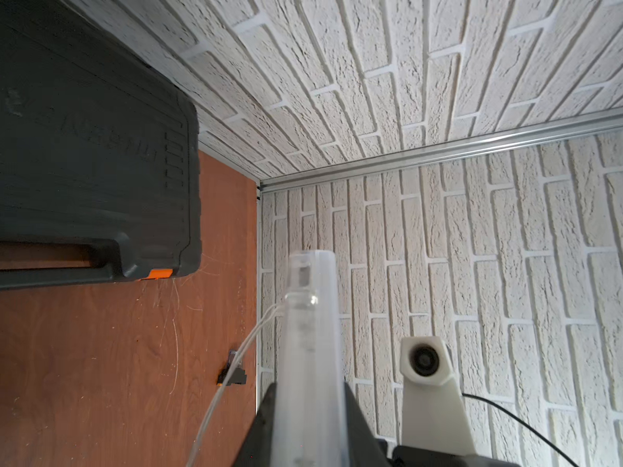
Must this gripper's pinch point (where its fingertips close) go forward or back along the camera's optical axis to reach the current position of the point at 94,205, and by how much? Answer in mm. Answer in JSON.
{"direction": "forward", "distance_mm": 193}

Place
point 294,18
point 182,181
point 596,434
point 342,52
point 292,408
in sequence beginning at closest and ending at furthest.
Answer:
point 292,408, point 294,18, point 342,52, point 182,181, point 596,434

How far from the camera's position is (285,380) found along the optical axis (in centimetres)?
8.1

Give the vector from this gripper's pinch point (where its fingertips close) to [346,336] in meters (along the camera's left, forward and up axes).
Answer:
(-0.087, 0.556, -0.190)

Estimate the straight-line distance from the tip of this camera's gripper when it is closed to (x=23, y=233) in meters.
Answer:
0.297

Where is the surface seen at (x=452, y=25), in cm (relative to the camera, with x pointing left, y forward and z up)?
(-17.1, 32.5, 23.6)

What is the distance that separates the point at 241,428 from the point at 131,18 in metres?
0.714

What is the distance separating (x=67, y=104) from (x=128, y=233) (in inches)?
5.39

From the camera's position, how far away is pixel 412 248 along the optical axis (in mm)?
619

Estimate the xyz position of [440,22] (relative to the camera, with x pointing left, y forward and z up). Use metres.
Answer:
(-0.154, 0.322, 0.237)

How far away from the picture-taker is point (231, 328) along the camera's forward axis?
0.588 m

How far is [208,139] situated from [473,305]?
0.651 m

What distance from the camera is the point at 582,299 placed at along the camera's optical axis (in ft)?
1.600

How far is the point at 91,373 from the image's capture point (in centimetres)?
33.4

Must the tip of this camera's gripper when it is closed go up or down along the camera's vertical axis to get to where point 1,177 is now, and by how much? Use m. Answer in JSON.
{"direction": "up", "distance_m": 0.098}

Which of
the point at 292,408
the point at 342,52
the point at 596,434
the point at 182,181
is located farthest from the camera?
the point at 596,434

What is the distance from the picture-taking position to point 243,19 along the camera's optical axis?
316mm

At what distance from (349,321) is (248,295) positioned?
260 millimetres

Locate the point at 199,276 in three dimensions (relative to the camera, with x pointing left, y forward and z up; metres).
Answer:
(0.221, 0.514, -0.081)

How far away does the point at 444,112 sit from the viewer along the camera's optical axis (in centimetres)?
49.3

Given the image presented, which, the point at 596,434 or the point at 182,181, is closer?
the point at 182,181

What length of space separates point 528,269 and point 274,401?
63.4 cm

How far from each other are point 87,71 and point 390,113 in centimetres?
44.4

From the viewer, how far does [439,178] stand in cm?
61.8

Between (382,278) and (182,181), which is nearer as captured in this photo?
(182,181)

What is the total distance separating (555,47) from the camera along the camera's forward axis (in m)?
0.358

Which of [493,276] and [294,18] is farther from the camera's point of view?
[493,276]
